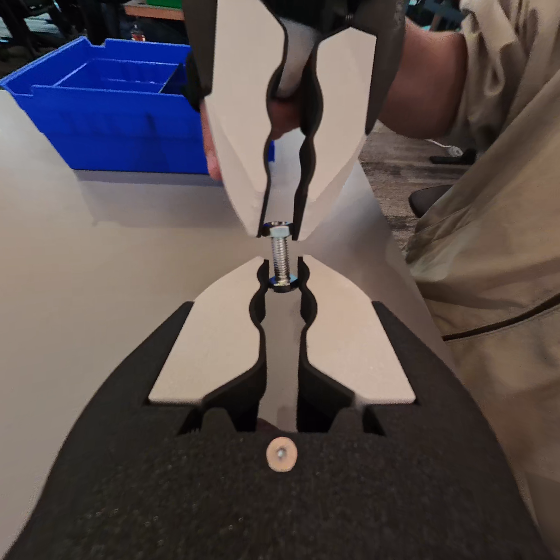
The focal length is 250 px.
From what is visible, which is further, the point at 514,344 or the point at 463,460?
the point at 514,344

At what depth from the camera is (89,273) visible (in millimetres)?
257

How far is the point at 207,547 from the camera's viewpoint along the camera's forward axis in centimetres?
4.0

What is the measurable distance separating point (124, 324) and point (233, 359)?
0.197 meters

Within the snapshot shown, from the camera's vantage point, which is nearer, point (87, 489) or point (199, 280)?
point (87, 489)

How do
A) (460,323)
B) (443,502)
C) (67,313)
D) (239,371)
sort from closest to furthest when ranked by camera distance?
(443,502)
(239,371)
(67,313)
(460,323)

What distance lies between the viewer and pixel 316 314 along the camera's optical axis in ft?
0.290

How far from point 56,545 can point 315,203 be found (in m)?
0.114

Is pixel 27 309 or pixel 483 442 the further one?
pixel 27 309

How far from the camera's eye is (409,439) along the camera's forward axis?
5.5 centimetres

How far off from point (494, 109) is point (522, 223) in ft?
0.453

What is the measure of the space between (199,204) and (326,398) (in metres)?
0.315

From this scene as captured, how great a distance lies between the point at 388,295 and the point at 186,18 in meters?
0.250

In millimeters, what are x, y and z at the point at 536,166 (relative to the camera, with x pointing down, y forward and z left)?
(-109, 234, -244)

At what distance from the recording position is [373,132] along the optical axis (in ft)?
7.211

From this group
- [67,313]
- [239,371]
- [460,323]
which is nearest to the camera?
[239,371]

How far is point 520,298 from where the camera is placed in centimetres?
24.3

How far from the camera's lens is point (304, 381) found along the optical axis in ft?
0.244

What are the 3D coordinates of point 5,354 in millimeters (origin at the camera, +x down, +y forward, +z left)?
(58, 206, 215)

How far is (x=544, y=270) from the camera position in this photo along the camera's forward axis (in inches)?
8.86

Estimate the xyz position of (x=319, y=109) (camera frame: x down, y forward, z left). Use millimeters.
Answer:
(-72, 106, -17)

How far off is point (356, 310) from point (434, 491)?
0.053 metres

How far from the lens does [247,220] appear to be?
110 millimetres
